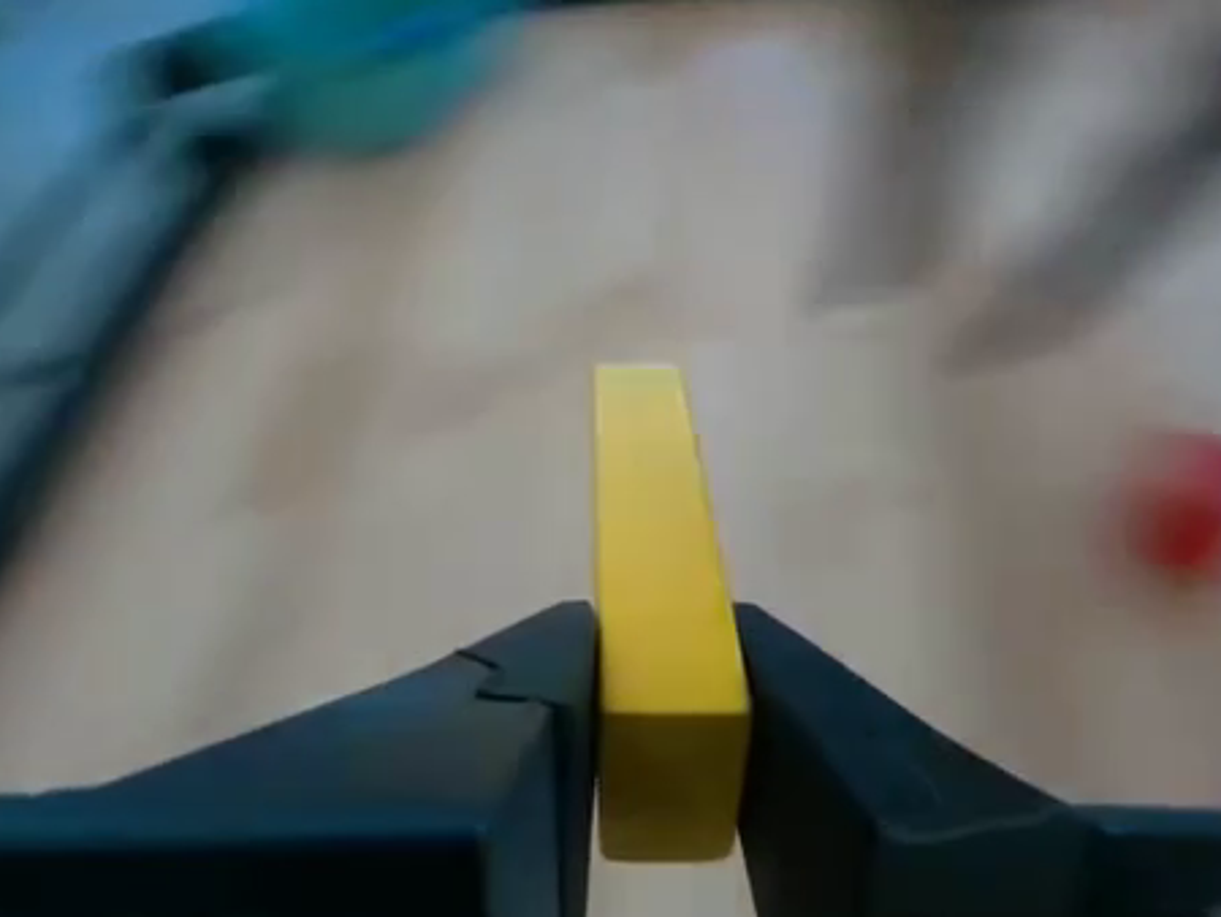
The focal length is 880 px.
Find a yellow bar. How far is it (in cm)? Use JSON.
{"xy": [668, 733], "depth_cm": 8.7}
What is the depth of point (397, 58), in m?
0.50
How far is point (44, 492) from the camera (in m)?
0.34
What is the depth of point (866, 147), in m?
0.42
